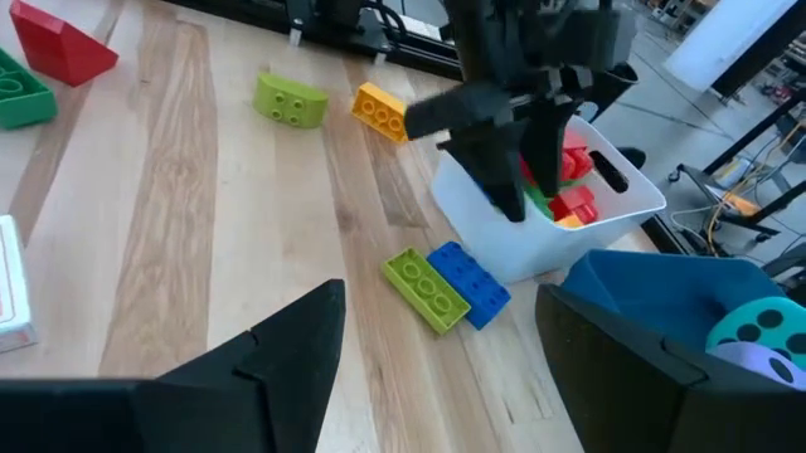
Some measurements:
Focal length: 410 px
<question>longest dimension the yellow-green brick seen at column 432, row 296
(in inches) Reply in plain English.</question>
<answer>2.5 inches, roughly.</answer>
